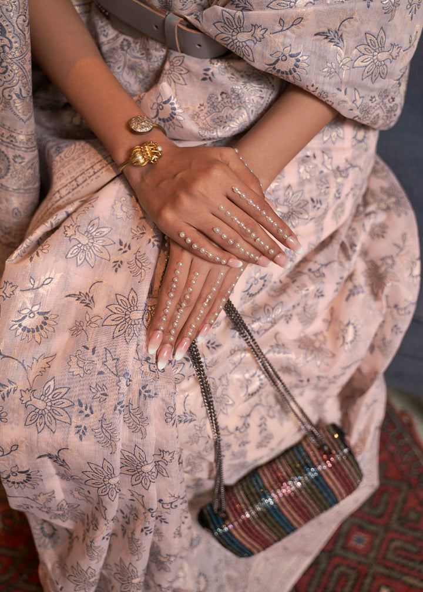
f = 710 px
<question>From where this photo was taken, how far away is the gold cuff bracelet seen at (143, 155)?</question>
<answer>29.7 inches</answer>
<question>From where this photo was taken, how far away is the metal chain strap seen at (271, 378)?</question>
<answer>32.1 inches</answer>
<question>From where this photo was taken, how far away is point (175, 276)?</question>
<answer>28.8 inches</answer>
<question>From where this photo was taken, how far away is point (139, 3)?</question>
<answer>30.4 inches</answer>
